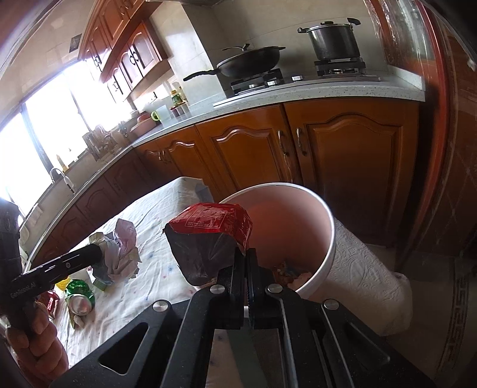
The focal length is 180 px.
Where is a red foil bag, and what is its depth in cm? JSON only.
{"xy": [204, 236], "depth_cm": 10.9}
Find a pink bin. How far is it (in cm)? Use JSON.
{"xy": [294, 224], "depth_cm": 31.8}
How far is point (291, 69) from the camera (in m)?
0.829
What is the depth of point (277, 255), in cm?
38.7
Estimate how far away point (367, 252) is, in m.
0.362
